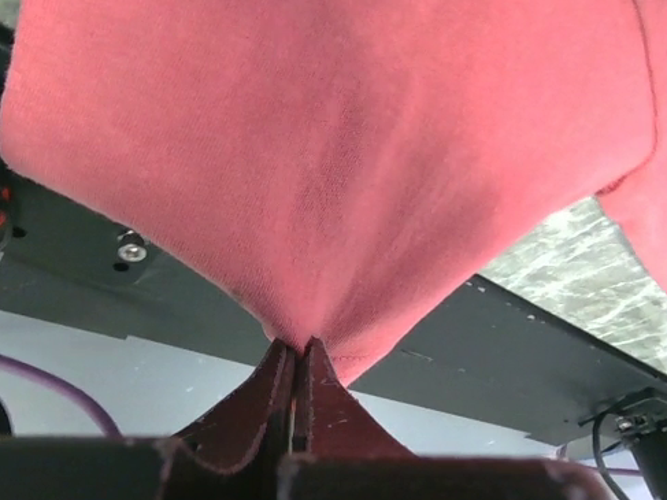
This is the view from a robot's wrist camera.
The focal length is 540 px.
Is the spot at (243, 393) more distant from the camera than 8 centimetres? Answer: yes
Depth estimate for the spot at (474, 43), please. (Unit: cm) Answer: 16.5
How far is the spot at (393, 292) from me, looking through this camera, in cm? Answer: 17.1
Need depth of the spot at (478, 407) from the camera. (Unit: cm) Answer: 41.4
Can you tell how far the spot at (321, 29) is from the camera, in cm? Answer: 15.1
